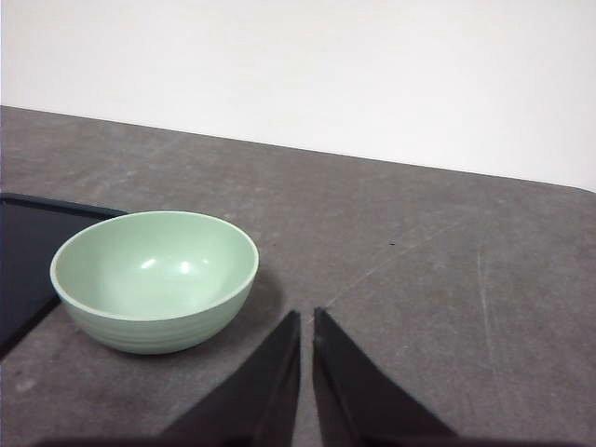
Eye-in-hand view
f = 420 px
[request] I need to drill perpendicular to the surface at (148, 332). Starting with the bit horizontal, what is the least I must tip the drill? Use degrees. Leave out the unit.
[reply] 12
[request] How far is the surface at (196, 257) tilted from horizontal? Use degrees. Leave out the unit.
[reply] 65
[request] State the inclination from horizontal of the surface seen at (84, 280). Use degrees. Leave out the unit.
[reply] 70
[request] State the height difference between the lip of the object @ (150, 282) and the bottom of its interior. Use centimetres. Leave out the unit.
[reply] 5.4
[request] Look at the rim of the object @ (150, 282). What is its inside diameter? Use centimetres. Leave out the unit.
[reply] 13.2
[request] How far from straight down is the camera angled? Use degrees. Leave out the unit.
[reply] 62
